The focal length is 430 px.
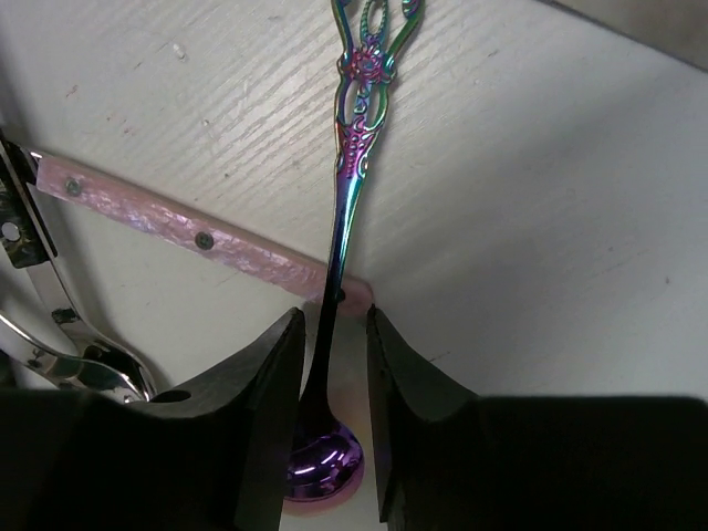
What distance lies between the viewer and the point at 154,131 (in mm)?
140

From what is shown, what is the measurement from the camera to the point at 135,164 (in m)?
0.144

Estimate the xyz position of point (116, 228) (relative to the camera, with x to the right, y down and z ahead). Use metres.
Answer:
(-0.083, -0.015, 0.151)

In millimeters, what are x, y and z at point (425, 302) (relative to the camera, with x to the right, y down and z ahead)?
(24, 10, 144)

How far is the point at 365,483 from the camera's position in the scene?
16.8 centimetres

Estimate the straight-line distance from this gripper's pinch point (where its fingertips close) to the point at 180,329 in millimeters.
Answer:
58

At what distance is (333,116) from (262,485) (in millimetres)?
101

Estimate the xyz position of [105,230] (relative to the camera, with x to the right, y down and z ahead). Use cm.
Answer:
(-8.8, -1.5, 15.2)

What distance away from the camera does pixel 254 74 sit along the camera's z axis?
0.131m

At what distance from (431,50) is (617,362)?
115 millimetres

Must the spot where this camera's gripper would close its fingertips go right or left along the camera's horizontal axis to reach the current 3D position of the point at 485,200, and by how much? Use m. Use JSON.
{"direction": "right", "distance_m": 0.046}

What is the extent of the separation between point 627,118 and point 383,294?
88 millimetres

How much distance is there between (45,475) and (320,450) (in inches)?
5.48

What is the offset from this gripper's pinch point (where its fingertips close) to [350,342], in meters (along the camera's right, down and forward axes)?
(0.005, 0.008, 0.003)

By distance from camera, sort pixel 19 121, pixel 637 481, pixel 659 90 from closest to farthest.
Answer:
pixel 637 481 → pixel 659 90 → pixel 19 121

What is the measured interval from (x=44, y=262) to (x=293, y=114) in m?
0.098

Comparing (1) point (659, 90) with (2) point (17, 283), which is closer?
(1) point (659, 90)

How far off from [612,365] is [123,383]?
17.3cm

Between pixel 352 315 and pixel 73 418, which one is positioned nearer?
pixel 73 418

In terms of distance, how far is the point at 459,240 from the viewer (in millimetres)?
137

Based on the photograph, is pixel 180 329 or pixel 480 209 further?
pixel 180 329

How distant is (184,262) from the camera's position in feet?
0.496

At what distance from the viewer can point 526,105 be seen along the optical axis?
12.4 cm

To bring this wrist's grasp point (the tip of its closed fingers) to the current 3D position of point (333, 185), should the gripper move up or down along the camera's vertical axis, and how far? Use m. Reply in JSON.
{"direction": "up", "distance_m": 0.044}

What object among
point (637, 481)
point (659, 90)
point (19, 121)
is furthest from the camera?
point (19, 121)

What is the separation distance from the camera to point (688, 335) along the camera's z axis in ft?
0.449

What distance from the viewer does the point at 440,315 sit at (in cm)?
14.5
